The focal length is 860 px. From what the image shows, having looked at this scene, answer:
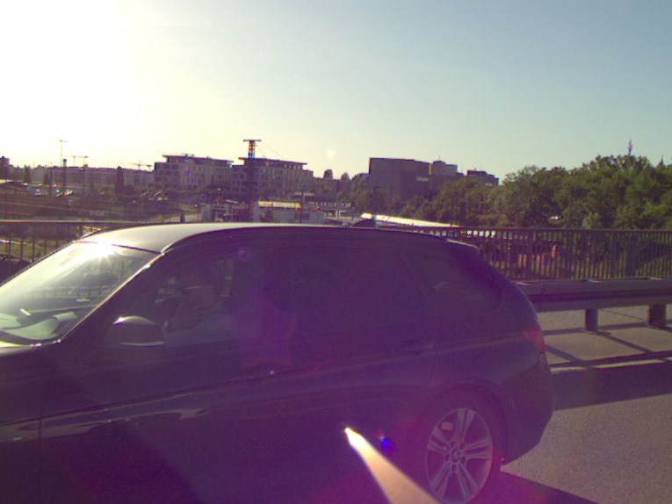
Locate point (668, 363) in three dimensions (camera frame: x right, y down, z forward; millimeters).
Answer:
(3268, 1048, 9263)

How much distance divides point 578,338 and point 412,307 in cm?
131

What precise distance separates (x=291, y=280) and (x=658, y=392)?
15.5ft

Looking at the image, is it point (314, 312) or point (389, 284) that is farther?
point (389, 284)

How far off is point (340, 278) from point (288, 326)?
0.82 m

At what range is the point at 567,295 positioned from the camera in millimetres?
5189

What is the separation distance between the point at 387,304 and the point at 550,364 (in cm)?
106

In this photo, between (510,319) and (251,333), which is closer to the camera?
(251,333)

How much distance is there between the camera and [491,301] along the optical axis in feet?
15.8

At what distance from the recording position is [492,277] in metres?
4.85

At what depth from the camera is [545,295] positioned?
505 cm

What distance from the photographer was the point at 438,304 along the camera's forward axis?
176 inches

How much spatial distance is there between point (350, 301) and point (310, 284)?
224 millimetres

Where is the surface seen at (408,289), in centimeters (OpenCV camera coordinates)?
(34, 18, 444)

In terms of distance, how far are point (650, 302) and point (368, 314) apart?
8366mm

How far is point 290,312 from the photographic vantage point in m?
3.89

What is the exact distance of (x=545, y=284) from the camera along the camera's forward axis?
5.15 metres

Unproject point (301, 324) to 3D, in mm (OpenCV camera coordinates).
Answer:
(-162, 307, 3869)

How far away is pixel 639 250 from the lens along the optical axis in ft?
54.9

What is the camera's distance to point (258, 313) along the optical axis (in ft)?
12.9
